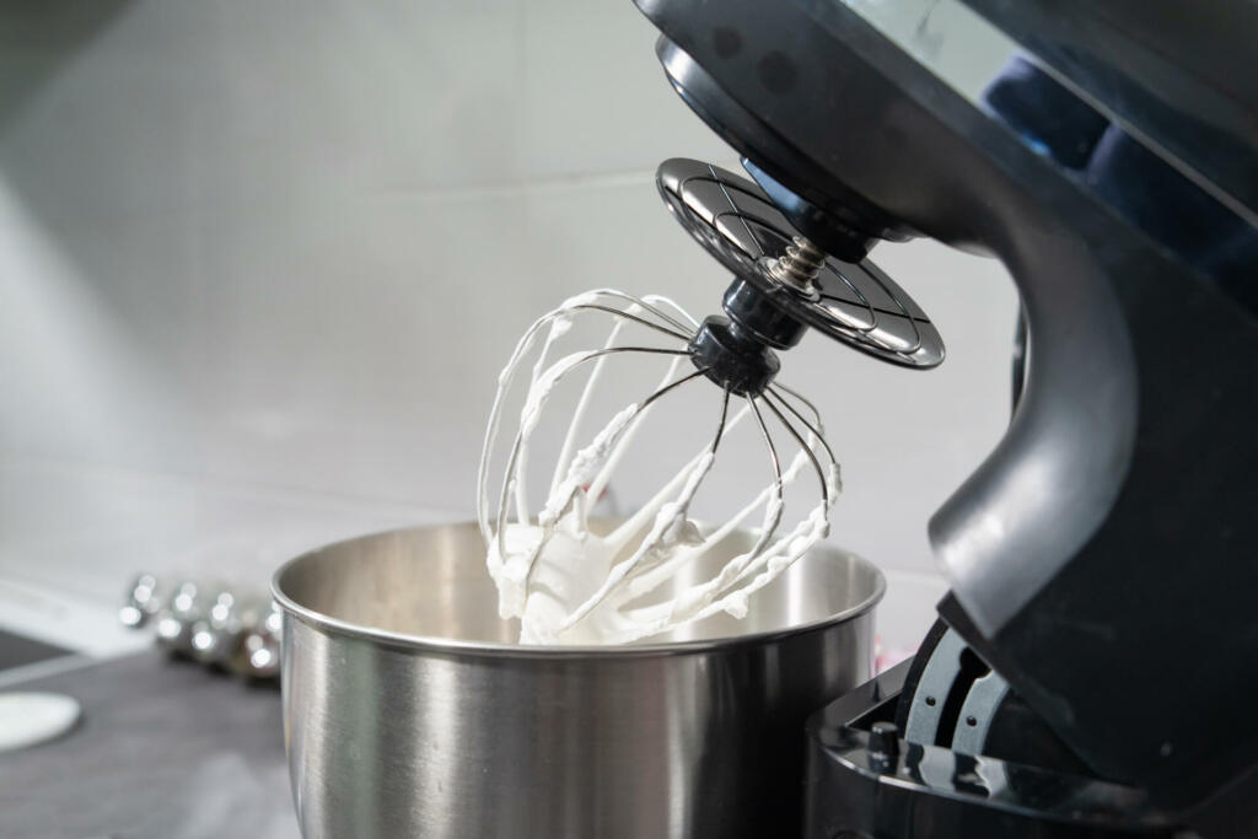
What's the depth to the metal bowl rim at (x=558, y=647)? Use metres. around 0.545 metres
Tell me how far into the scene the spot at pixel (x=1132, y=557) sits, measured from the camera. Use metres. around 0.475 metres
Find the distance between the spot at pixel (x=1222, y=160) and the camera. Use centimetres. around 47.8 centimetres
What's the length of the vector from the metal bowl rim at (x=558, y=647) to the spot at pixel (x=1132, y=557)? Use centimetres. around 18.0 centimetres
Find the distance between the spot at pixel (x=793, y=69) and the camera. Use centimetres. around 49.6 centimetres
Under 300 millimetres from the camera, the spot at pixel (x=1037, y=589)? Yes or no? no
